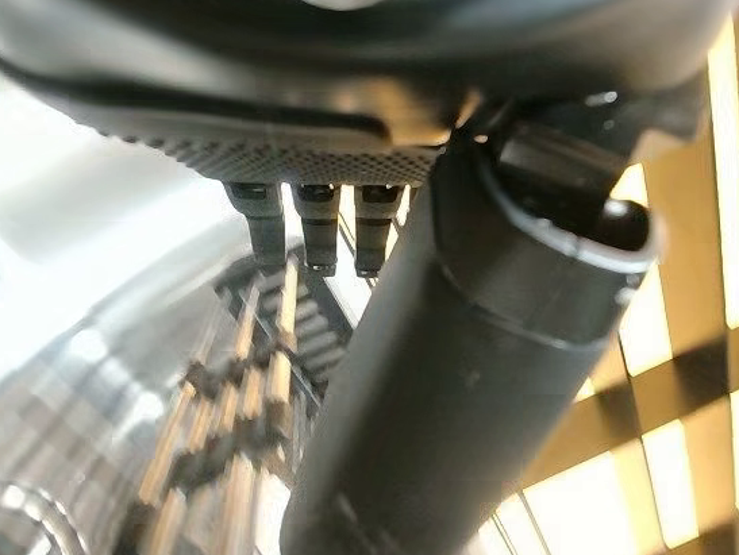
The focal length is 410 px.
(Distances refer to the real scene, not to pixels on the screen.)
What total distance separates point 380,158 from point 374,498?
0.053 metres

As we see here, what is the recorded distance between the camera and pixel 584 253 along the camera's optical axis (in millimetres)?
47

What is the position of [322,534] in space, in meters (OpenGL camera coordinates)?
(-0.007, -0.039, -0.061)

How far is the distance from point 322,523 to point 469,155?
0.057m

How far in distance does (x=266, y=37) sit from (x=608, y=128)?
0.129 feet

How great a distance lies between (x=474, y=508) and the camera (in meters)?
0.058

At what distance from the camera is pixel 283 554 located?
0.070 metres

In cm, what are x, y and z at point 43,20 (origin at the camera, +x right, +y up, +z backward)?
(-3.3, 2.6, -4.3)

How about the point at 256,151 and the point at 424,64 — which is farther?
the point at 256,151

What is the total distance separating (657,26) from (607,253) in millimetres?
23

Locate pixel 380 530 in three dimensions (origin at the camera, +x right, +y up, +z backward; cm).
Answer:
(0.2, -3.7, -5.8)

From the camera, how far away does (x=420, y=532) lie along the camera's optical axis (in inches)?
2.27

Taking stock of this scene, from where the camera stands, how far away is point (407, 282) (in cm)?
5.4

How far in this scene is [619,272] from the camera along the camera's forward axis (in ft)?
0.156

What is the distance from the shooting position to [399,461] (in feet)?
0.181

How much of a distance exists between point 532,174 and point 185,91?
0.042 m

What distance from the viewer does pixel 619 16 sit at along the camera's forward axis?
42mm

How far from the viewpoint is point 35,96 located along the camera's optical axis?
53 millimetres

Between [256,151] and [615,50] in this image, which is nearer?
[615,50]

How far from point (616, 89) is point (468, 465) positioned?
0.050 metres
